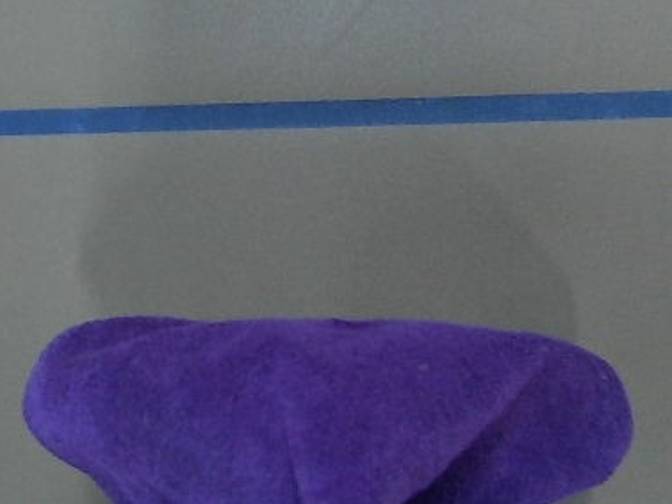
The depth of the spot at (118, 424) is 0.214 metres.
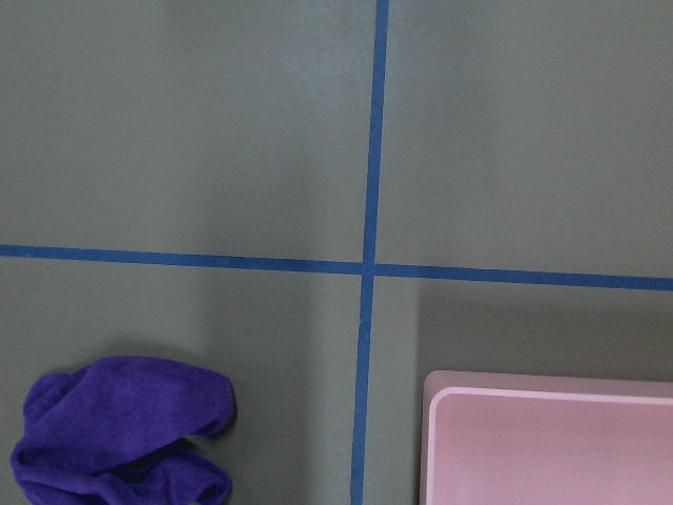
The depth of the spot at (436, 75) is 0.404 metres.
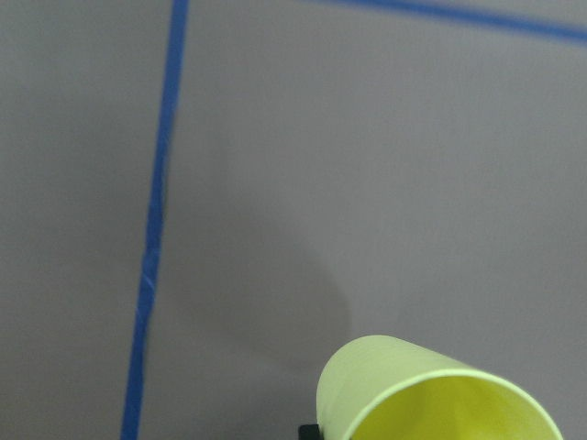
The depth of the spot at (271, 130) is 0.289 metres.
